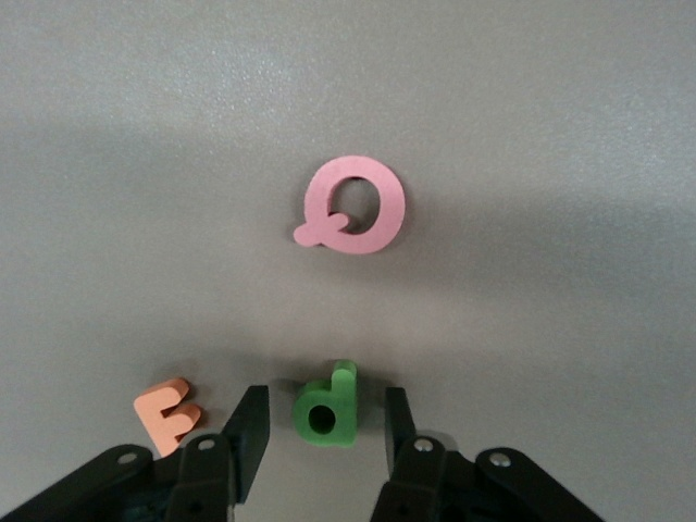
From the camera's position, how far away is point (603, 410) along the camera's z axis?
0.15 meters

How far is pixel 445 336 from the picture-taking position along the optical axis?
0.15 meters

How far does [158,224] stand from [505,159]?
0.12 m

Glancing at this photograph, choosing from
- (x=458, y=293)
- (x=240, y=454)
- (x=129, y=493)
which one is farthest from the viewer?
(x=458, y=293)

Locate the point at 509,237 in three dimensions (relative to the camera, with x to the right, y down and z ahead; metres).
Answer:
(0.054, -0.010, 0.143)

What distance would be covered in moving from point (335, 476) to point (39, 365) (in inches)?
5.08

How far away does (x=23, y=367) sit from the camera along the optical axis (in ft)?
0.56

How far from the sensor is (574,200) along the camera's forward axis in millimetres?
139

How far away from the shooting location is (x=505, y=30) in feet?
0.42

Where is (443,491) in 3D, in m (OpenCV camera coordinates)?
(0.022, 0.055, 0.102)

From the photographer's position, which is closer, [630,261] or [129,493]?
[129,493]

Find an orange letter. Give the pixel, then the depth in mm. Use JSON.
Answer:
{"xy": [169, 415], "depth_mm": 164}

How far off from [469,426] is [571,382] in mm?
41

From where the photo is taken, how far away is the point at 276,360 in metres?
0.16

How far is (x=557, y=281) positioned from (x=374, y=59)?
0.316 feet

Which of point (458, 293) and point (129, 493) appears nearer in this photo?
point (129, 493)

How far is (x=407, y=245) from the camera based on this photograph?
5.77 inches

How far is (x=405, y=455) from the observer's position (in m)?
0.11
